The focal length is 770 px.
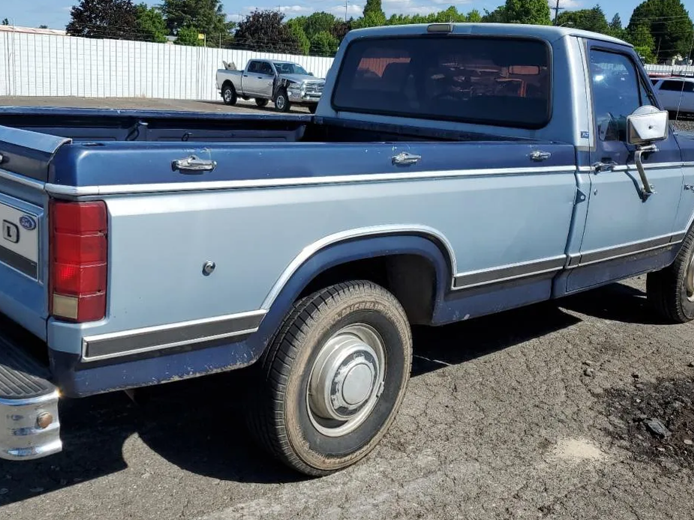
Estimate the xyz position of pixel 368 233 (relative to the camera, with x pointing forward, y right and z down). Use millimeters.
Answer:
(3231, 89, -111)

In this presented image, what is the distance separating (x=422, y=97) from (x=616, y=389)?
2169 mm

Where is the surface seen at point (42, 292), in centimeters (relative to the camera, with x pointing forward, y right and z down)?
(252, -102, 11)

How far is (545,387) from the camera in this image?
4740 mm

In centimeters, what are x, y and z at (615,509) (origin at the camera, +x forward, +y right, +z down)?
(344, 116, 109)

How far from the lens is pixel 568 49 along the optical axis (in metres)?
4.41

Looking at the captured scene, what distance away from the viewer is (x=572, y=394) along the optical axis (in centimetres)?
467

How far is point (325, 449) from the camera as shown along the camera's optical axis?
11.1 feet

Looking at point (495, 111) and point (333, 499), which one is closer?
point (333, 499)

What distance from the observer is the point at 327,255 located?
3.10 meters

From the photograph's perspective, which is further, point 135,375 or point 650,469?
point 650,469

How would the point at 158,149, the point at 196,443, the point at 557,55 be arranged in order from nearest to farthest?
the point at 158,149 < the point at 196,443 < the point at 557,55

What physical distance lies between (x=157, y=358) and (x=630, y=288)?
5578mm

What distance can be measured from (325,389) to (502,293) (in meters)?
1.30

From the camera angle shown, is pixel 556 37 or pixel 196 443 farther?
pixel 556 37

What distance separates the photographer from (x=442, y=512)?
10.7ft

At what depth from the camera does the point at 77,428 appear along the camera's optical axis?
365 cm

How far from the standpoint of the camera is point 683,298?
6073mm

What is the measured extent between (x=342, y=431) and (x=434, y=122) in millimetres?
2196

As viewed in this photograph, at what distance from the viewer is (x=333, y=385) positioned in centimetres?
329

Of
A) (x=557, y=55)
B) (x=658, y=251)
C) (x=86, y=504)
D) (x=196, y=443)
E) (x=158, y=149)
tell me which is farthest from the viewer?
(x=658, y=251)

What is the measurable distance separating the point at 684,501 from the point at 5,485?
297 cm

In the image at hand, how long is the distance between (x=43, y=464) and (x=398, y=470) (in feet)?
5.21
